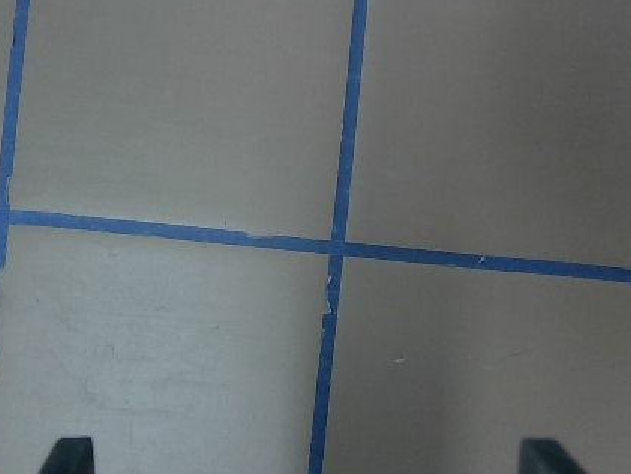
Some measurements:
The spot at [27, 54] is 0.0 in above the tabletop.
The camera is 19.5 in above the tabletop.
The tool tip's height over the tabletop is 13.2 in.
